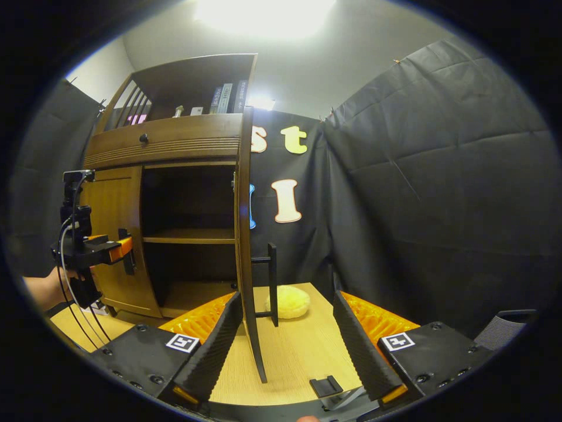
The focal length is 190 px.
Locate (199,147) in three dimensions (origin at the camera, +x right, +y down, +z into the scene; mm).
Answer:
(-212, -187, 437)

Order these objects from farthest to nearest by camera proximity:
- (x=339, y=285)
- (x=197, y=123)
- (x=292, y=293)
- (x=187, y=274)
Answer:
(x=339, y=285) → (x=187, y=274) → (x=292, y=293) → (x=197, y=123)

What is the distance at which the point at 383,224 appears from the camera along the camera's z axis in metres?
0.79

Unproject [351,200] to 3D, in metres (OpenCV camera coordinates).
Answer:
(0.416, -0.074, 1.058)

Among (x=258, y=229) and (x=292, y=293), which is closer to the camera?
(x=292, y=293)

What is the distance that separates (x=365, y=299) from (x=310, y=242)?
23.92 inches

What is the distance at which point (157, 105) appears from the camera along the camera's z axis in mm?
722

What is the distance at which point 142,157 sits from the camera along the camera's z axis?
40.2cm

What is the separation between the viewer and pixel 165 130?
0.42m

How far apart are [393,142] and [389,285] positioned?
0.77m

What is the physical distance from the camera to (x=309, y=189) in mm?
1333

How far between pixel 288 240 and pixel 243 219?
1115 mm

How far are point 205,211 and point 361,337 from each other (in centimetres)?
88.0

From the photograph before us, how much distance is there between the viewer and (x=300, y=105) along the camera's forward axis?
1509mm

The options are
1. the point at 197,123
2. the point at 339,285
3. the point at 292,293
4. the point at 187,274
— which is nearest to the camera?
the point at 197,123

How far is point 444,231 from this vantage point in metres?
0.47

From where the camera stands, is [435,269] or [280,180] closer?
[435,269]

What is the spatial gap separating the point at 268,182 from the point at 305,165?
1.055 ft

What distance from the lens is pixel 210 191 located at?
2.787 ft

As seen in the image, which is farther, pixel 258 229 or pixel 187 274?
pixel 258 229

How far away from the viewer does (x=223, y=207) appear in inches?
34.20

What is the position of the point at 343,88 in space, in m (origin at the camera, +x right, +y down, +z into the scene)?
(0.612, -1.402, 1.440)

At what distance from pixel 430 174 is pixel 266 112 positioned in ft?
4.27
